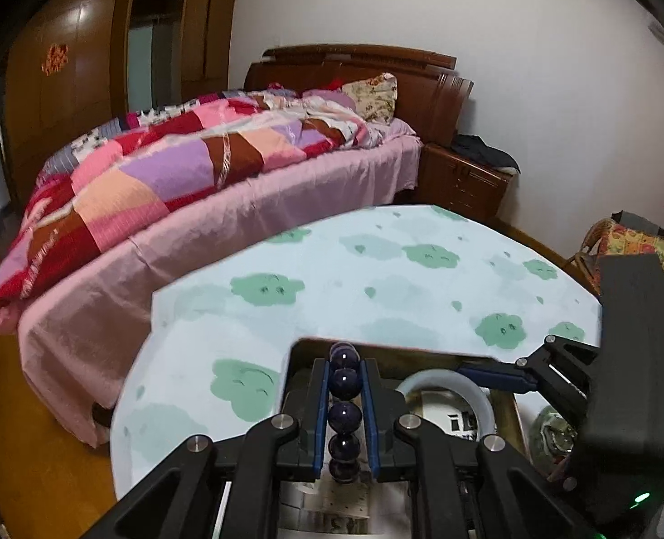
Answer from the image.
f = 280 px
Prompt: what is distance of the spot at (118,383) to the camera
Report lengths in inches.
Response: 21.2

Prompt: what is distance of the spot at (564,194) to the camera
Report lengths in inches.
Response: 50.3

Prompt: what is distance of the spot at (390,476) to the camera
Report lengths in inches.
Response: 2.4

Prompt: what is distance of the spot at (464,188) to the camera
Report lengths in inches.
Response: 54.7

